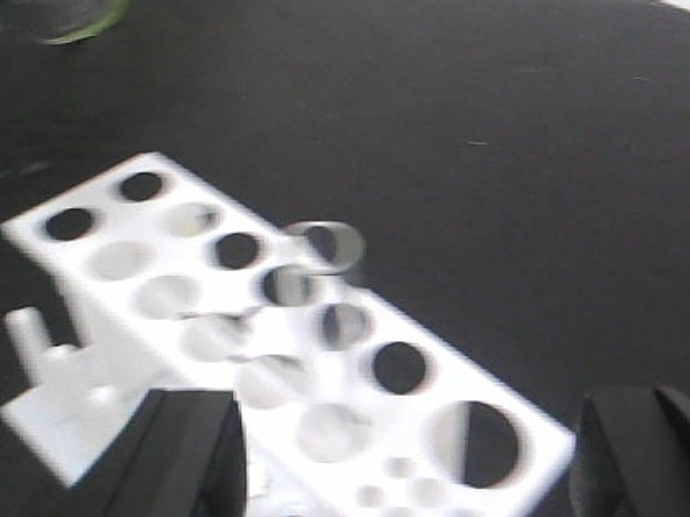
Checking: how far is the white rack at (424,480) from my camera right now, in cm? 24.3
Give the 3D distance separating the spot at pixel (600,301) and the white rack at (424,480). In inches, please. 8.9
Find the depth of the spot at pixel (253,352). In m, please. 0.284
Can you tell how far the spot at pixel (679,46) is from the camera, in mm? 629
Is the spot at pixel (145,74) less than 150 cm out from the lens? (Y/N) Y
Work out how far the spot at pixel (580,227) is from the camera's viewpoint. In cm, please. 47.8
